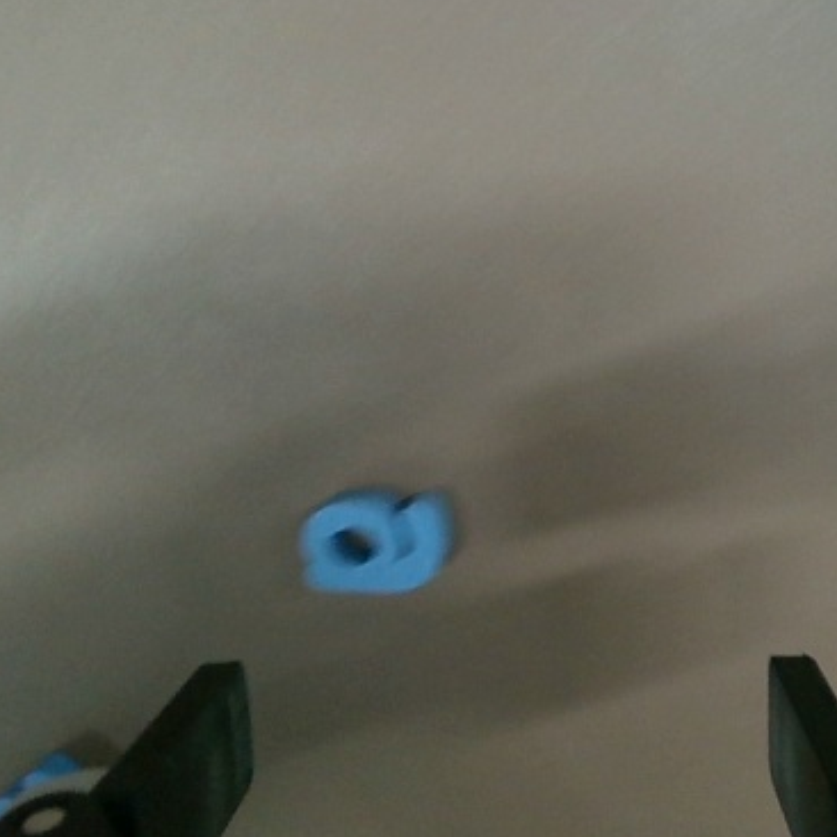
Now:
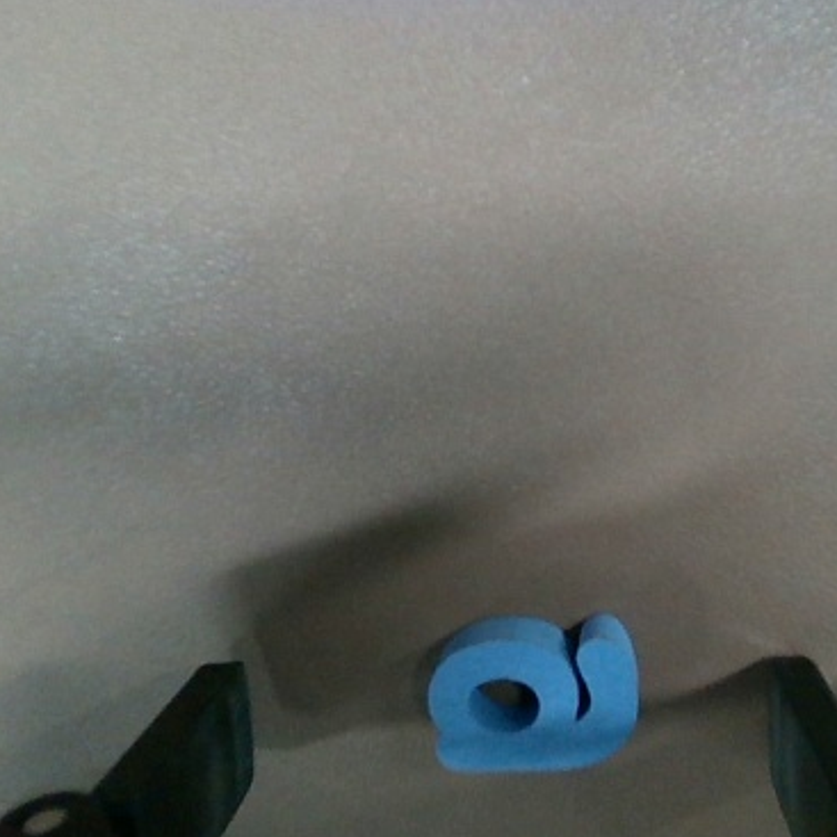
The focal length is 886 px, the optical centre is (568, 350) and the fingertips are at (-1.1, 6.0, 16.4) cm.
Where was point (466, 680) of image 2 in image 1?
[327, 529]
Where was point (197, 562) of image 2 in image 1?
[146, 452]
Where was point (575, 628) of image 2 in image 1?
[412, 496]
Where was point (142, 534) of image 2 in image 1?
[112, 431]
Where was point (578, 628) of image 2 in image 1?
[413, 496]
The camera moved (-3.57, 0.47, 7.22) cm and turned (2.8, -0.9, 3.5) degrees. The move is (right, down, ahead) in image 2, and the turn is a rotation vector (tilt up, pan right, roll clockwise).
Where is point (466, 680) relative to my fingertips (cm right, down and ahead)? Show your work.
Match in image 1: (327, 529)
Lens distortion: small
Without the rotation = (327, 529) rotated by (-2.8, 0.9, -3.5) degrees = (352, 588)
Parallax in x = 352 - 466 = -114 px
Pixels from centre = 352 - 568 = -216 px
Depth = (focal length · move right - pixels from centre · move ahead) / parallax = (886 · (-3.57) - (-216) · 7.22) / (-114) = (-3163.02 - (-1559.52)) / (-114) = -1603.5 / (-114) = 14.1 cm
Right of the camera = (x - centre x) · depth / focal length = (466 - 568) · 14.1 / 886 = -1.6 cm
Down from the camera = (y - centre y) · depth / focal length = (680 - 350) · 14.1 / 886 = 5.3 cm
Offset = (right, down, depth) - fingertips = (-1.6, 5.3, 14.1) - (-1.1, 6.0, 16.4) = (-0.5, -0.7, -2.3) cm
Would the fingertips close on that exact spot? yes
